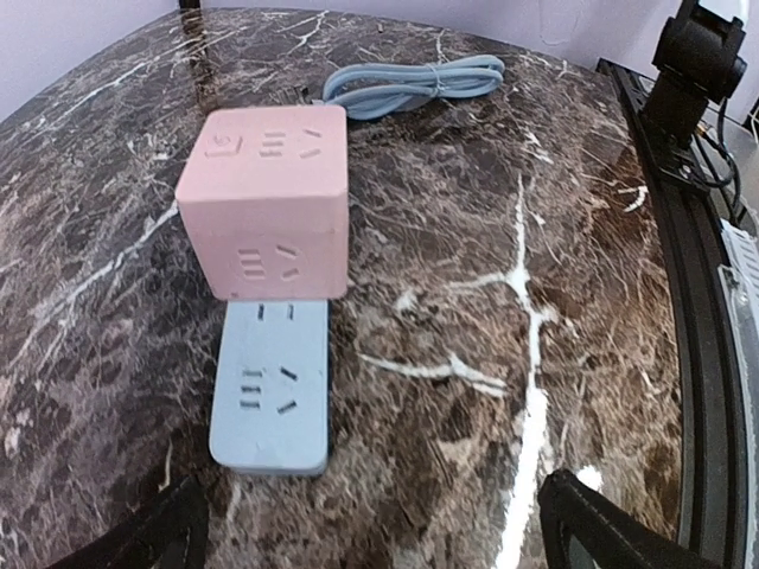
Prompt: Express the long white power strip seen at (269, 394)'s location in a fingertip-centered frame whose axes match the camera (x right, y down, z forward). Units: cm.
Response: (-4.0, -1.3, 5.4)

